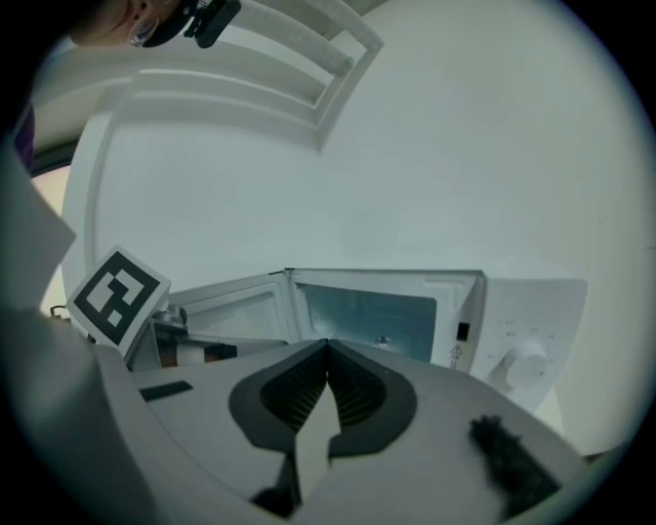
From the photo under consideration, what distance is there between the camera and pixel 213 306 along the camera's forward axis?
0.738 feet

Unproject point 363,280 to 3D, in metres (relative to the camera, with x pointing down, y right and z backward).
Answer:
(0.022, 0.044, -0.208)

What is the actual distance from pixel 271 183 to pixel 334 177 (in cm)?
28.0

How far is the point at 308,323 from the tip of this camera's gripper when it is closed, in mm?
279

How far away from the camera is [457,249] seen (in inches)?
14.28

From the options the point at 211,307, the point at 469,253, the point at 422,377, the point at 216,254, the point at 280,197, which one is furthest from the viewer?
the point at 280,197

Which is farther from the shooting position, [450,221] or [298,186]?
[298,186]

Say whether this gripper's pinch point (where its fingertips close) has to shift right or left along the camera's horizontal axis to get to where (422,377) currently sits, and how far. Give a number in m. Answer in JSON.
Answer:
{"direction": "right", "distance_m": 0.049}

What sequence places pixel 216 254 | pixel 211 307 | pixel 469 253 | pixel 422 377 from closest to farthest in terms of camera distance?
pixel 422 377, pixel 211 307, pixel 469 253, pixel 216 254

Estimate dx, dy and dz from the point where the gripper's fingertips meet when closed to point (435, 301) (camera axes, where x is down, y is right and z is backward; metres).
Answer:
(-0.012, 0.122, -0.043)

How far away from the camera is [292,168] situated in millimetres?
608

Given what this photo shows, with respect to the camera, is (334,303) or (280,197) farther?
(280,197)

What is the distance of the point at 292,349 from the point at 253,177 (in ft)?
2.046

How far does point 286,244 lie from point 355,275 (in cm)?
44.2

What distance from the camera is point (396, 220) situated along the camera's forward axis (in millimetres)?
487

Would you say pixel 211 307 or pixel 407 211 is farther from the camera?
pixel 407 211

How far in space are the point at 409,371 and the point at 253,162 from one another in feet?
2.336

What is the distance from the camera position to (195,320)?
0.207m

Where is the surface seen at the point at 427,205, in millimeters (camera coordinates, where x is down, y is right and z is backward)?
(-177, 292, -405)

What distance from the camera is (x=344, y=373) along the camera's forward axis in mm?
82

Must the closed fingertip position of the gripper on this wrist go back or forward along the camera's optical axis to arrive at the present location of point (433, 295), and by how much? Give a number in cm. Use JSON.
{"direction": "forward", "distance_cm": 4.1}

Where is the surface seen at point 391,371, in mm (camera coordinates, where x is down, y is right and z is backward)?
(52, 29, -63)

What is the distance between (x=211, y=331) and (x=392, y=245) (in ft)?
1.791

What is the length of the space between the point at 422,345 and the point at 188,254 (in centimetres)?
69.4

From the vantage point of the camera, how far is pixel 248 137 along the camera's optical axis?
0.476 meters

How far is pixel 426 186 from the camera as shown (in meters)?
0.394

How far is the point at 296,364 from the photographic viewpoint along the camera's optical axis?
0.073 meters
